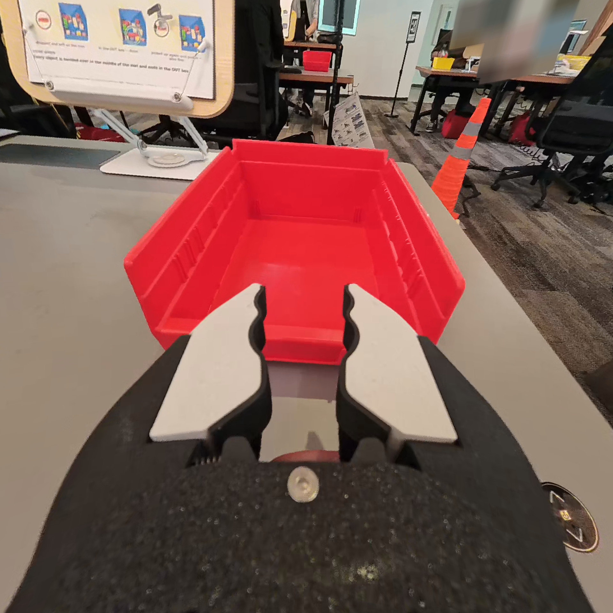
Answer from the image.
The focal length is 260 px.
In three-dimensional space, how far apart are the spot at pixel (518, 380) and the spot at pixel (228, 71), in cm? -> About 55 cm apart.
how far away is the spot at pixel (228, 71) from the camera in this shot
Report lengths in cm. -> Around 39 cm.
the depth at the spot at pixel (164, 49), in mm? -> I'd estimate 385 mm.
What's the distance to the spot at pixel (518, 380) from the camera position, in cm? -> Around 23 cm.
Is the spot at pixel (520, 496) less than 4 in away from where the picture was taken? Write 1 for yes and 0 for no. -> 1
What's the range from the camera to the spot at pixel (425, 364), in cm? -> It's about 8 cm away.
